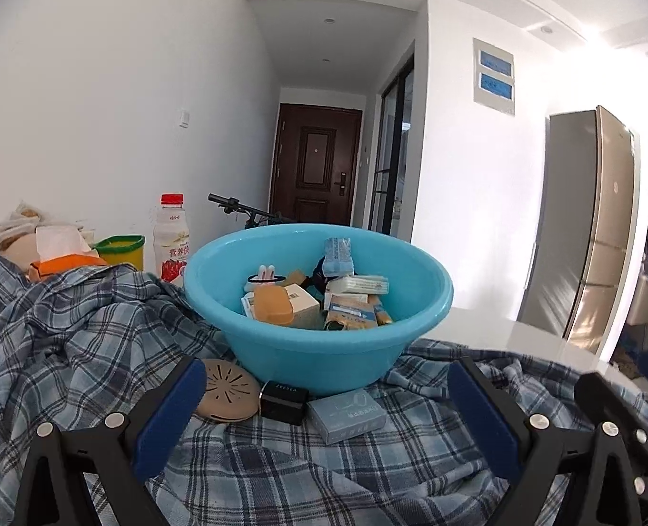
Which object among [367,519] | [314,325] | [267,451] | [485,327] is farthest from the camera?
[485,327]

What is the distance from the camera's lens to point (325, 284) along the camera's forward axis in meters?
0.406

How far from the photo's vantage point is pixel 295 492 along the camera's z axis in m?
0.161

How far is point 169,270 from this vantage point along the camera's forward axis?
1.431ft

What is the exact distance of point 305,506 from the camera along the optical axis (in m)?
0.151

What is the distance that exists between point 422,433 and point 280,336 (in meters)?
0.161

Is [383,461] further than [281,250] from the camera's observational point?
No

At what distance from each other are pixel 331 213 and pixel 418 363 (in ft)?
13.206

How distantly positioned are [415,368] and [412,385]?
0.110 feet

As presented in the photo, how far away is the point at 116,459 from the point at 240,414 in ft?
0.667

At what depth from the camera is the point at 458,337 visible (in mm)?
440

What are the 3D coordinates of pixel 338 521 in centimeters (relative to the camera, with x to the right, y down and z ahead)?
(0.9, 17.0, 13.9)

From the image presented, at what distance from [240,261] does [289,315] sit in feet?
0.392

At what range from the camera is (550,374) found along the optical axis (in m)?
0.267

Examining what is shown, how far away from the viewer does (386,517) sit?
140mm

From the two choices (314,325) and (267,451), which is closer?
(267,451)

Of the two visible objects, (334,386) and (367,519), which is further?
(334,386)

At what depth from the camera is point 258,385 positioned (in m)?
0.264

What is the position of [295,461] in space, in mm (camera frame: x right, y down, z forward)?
(-22, 150, 188)

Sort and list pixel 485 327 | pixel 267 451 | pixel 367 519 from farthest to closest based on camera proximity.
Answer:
pixel 485 327 → pixel 267 451 → pixel 367 519

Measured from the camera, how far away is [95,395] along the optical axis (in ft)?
0.612

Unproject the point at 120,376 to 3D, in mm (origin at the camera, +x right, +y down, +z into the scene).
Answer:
(-193, 104, 215)

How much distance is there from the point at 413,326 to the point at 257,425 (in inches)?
6.27
